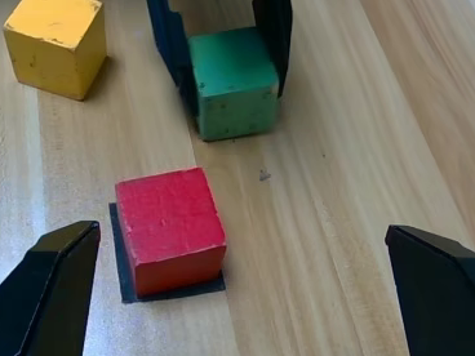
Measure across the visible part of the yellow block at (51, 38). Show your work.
Physical size ≈ 5.8 cm
Opposite edges: (5, 23), (105, 57)
Apparent size = √((105 − 5)² + (57 − 23)²) = 106 px
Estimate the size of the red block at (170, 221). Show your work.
Physical size ≈ 5.4 cm
Opposite edges: (159, 174), (185, 286)
Apparent size = √((185 − 159)² + (286 − 174)²) = 115 px
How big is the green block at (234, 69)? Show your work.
Physical size ≈ 5.6 cm
Opposite edges: (230, 31), (241, 135)
Apparent size = √((241 − 230)² + (135 − 31)²) = 105 px
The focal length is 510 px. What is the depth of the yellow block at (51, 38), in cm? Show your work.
Depth = focal length × physical size / apparent size = 510 × 5.8 / 106 = 27.9 cm
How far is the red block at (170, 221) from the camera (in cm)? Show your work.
Depth = focal length × physical size / apparent size = 510 × 5.4 / 115 = 23.9 cm
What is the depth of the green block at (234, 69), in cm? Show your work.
Depth = focal length × physical size / apparent size = 510 × 5.6 / 105 = 27.2 cm
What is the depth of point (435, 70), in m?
0.34
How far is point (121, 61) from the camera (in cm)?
31.2
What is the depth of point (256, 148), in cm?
29.3
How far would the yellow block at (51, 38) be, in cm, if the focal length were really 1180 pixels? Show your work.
Depth = focal length × physical size / apparent size = 1180 × 5.8 / 106 = 64.6 cm
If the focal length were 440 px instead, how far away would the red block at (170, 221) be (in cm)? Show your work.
Depth = focal length × physical size / apparent size = 440 × 5.4 / 115 = 20.7 cm
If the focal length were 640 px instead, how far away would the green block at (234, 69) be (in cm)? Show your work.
Depth = focal length × physical size / apparent size = 640 × 5.6 / 105 = 34.1 cm
